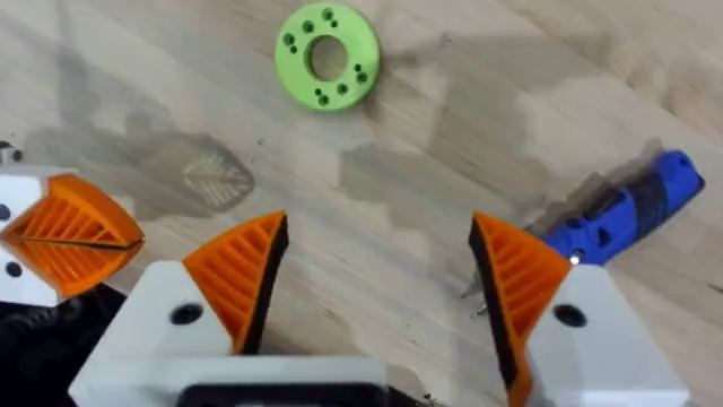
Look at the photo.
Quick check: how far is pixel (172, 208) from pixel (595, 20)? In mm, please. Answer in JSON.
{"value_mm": 425}
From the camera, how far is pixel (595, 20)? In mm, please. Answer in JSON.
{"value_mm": 328}
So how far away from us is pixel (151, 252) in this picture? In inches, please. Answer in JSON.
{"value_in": 17.7}
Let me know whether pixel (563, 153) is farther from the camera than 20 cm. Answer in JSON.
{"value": true}
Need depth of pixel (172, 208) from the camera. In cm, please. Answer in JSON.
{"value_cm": 42.8}
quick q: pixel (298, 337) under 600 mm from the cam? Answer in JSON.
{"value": true}
